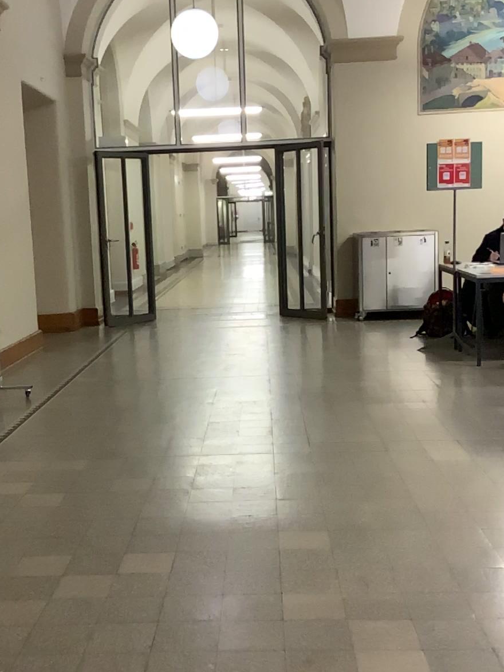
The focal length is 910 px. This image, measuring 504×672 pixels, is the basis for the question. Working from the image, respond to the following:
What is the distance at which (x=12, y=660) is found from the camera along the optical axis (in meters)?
2.66

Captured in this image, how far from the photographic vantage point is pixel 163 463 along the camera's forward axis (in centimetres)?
468

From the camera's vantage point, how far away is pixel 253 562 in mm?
3385

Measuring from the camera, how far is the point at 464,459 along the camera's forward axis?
15.1 ft

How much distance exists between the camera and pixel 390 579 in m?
3.19

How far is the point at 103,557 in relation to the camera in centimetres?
346

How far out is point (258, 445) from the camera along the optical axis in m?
4.94

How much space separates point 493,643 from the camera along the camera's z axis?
107 inches

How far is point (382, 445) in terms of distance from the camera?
16.0 feet
